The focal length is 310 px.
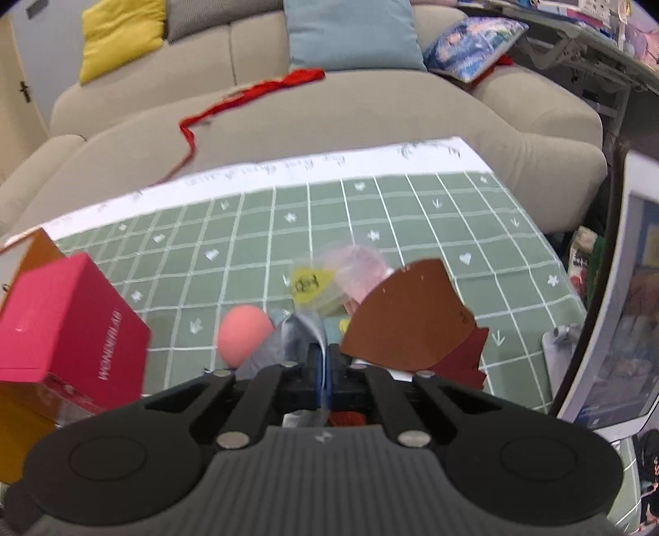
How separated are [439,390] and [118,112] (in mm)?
1359

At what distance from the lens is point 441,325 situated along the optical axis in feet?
0.767

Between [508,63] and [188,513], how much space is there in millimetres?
1120

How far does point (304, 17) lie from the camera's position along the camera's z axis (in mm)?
717

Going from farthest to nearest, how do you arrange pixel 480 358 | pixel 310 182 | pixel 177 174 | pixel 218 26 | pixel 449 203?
1. pixel 218 26
2. pixel 177 174
3. pixel 310 182
4. pixel 449 203
5. pixel 480 358

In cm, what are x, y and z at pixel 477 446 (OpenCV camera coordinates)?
(3.3, 3.6, 5.4)

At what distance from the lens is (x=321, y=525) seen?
0.119 ft

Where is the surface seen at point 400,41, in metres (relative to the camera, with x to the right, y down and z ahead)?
(0.238, -0.742, 0.739)

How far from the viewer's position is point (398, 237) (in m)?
0.328

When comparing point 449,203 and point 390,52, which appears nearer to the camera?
point 449,203

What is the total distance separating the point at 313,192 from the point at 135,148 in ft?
1.879

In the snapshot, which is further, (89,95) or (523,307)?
(89,95)

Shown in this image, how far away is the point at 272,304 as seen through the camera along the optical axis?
11.31 inches

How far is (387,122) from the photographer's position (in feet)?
1.740

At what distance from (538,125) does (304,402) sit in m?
0.767

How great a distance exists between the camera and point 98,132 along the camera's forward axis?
3.025ft

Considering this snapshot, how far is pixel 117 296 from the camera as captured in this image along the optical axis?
229mm

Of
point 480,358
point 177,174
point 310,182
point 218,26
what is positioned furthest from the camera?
point 218,26

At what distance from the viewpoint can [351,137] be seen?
0.504 metres

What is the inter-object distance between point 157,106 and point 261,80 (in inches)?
16.20

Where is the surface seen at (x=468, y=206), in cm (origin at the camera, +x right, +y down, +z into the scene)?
(18.2, -9.0, 35.4)

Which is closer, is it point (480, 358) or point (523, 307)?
point (480, 358)

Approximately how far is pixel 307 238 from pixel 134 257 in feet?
0.771
